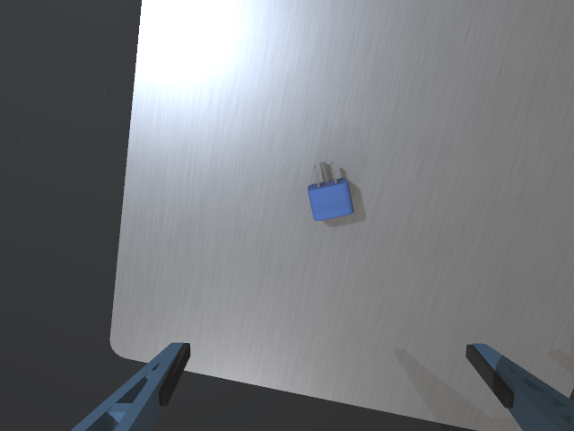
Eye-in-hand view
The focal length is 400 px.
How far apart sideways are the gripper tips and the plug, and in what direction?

1.5cm to the right.

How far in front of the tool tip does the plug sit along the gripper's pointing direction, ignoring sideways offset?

Roughly 17.2cm.

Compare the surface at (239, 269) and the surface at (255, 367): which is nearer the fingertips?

The surface at (239, 269).

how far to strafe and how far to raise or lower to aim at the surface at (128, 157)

14.0cm to the left, 4.7cm up.

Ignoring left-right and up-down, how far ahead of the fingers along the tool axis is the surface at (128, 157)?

Roughly 20.3cm.

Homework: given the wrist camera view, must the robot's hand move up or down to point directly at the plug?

Up.

